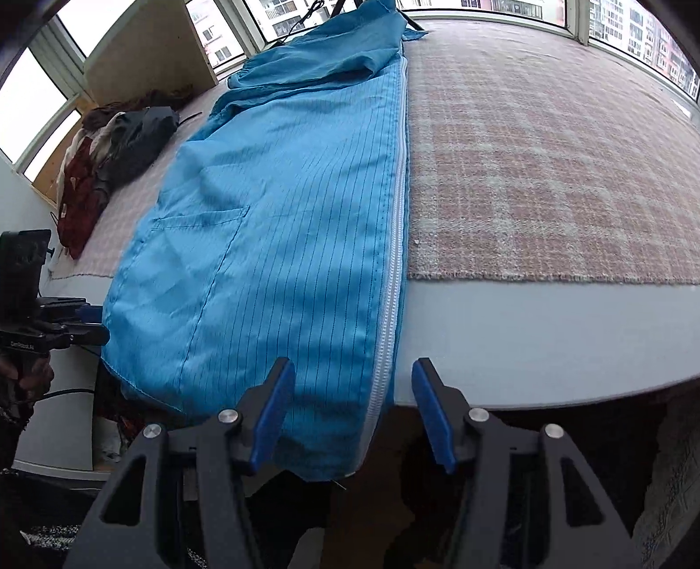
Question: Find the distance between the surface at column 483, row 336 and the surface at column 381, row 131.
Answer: 0.150 metres

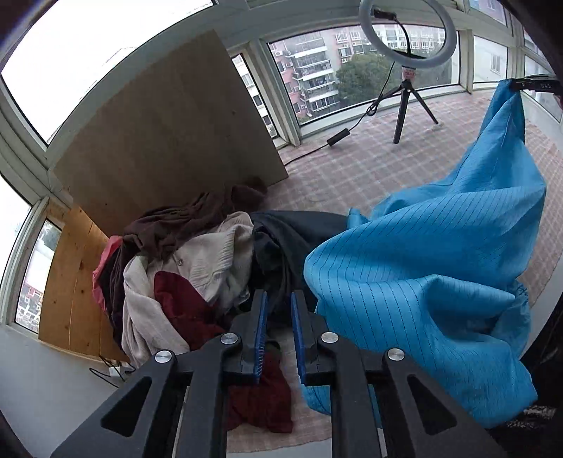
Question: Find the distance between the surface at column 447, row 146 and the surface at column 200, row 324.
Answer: 0.754 metres

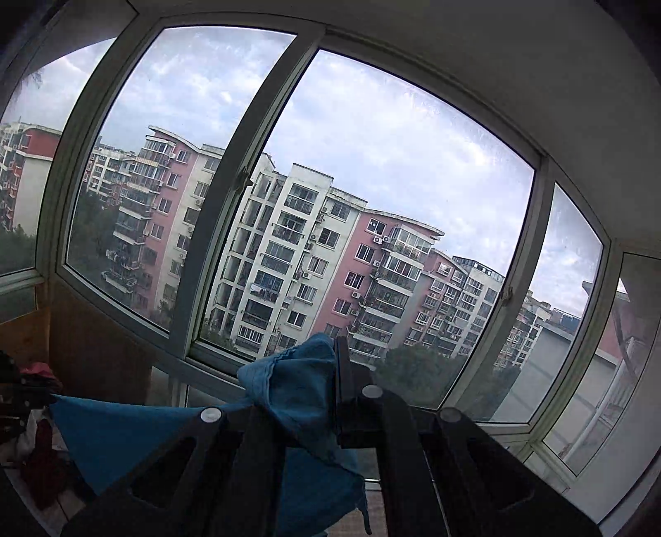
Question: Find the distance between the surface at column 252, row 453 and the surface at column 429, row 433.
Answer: 0.054 metres

